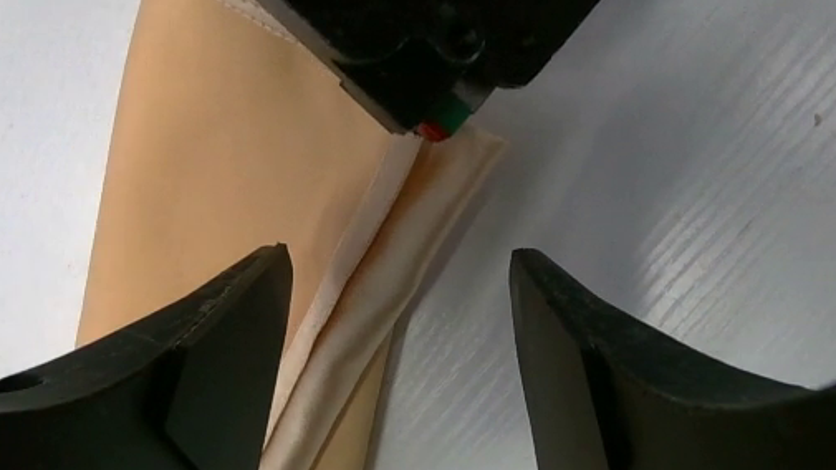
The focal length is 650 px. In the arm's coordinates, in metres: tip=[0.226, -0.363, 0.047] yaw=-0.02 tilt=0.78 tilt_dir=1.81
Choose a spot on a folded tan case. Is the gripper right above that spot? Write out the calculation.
Folded tan case: pixel (222, 197)
Spot straight below the gripper: (418, 241)
Error right in the image ≈ -0.052 m
Error up in the image ≈ 0.010 m
Image right, in the arm's axes = (cos(yaw), sin(yaw)) = (cos(-0.02), sin(-0.02)) = (1.000, -0.020)
Image up, in the arm's axes = (-sin(yaw), cos(yaw)) = (0.020, 1.000)
Move = error right × image right + error up × image up = -0.052 × (1.000, -0.020) + 0.010 × (0.020, 1.000) = (-0.052, 0.011) m
Target = tip + move = (0.226, -0.363) + (-0.052, 0.011) = (0.174, -0.352) m
Distance to move = √((-0.052)² + 0.011²) = 0.053 m
Lined up (within 0.02 m)? 0.053 ≥ 0.02, so no
